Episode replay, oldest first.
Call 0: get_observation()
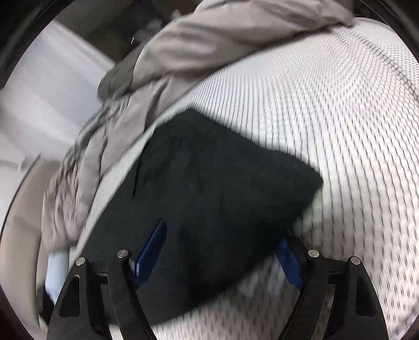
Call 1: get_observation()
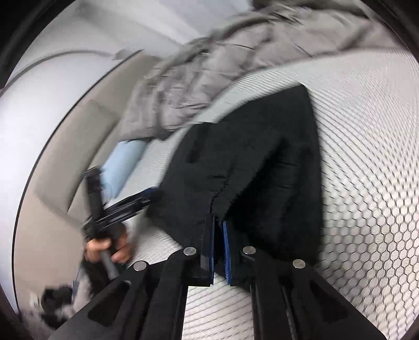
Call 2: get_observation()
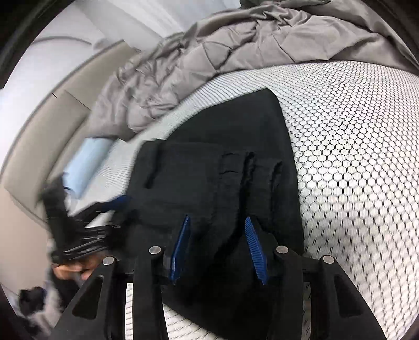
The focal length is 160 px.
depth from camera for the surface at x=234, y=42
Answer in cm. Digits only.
34.4

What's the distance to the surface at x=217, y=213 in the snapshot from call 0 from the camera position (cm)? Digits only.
14.2

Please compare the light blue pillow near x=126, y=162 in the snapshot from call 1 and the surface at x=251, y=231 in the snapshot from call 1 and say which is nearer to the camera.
surface at x=251, y=231 in the snapshot from call 1

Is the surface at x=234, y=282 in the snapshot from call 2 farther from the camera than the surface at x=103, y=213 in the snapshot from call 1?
No.

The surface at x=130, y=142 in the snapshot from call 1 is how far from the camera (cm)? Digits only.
85.0

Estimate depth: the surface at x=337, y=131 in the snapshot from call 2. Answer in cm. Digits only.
14.6

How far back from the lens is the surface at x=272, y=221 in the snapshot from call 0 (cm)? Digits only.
11.6

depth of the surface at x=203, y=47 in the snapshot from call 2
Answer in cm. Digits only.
38.3

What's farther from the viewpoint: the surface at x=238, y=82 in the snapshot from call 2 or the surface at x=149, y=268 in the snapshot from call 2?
surface at x=238, y=82 in the snapshot from call 2

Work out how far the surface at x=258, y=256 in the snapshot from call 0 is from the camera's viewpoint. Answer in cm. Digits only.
11.4

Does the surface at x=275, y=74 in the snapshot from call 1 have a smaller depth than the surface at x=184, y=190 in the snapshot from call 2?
No.

